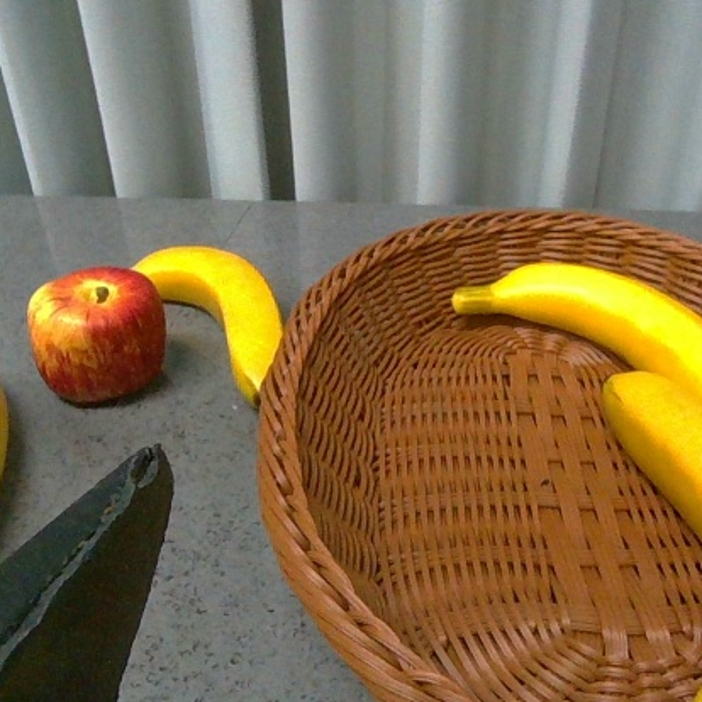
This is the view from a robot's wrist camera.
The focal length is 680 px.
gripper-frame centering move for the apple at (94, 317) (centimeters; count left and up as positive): [14.8, -10.5]
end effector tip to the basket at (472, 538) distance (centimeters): 19.0
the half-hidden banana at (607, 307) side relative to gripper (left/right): right
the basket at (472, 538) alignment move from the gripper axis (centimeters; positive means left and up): [-3.3, -14.8]
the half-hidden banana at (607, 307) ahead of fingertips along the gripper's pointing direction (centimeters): 24.5
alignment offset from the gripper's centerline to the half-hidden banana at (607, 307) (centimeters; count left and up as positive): [-12.2, -11.5]
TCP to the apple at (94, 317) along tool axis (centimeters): 21.6
